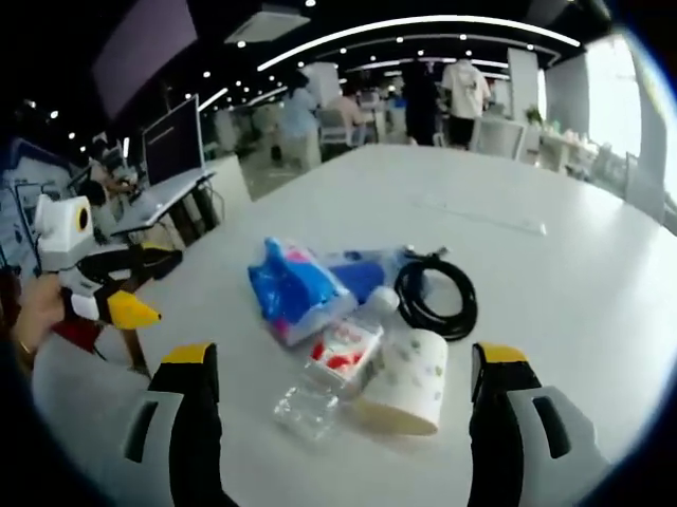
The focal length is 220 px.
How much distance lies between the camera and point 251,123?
13.734 ft

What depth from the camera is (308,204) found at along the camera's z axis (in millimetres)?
545

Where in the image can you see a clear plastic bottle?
(332,369)

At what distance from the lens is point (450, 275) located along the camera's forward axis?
10.28 inches

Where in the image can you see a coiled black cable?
(436, 298)

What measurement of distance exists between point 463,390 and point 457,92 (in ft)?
8.724

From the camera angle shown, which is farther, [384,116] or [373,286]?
[384,116]

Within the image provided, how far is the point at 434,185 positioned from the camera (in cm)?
53.5

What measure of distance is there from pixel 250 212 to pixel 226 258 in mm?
205

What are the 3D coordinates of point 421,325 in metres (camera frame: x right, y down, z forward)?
(0.083, 0.081, 0.219)

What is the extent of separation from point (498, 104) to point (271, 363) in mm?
5946

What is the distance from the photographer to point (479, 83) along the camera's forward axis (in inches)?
60.79

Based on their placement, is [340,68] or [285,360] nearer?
[285,360]

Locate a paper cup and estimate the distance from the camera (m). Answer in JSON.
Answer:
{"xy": [407, 386], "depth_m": 0.129}

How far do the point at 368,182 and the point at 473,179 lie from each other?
311 mm

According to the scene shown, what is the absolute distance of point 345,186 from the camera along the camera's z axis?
603 mm

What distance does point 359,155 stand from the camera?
2.888ft

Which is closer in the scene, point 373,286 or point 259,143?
point 373,286

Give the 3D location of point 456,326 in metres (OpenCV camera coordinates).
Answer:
(0.124, 0.085, 0.213)

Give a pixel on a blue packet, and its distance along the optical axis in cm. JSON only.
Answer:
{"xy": [295, 286], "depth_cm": 25.2}

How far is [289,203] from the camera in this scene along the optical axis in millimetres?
574
